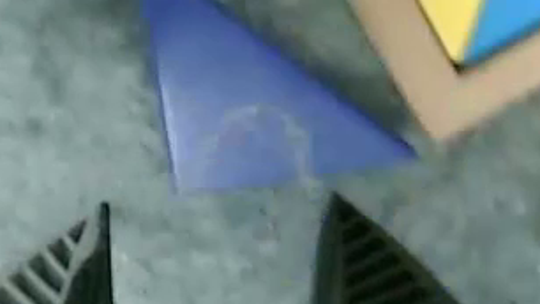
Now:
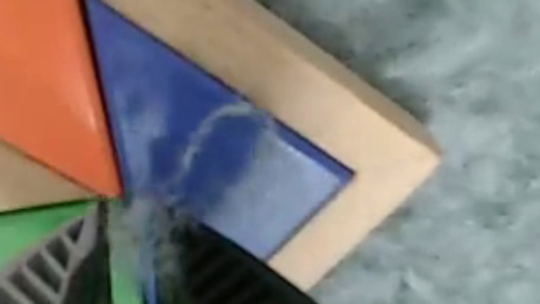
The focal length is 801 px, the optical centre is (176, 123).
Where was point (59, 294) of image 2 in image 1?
on the gripper
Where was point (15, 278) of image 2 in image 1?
on the gripper
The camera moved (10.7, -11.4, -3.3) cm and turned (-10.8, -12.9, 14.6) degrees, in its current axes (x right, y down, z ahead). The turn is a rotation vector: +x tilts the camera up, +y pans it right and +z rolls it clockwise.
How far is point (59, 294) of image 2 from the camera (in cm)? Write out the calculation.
Match in image 1: it moves with the camera, so can't triangulate
Depth ≈ 10.5 cm
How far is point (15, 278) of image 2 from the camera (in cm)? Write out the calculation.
Match in image 1: it moves with the camera, so can't triangulate
Depth ≈ 10.6 cm
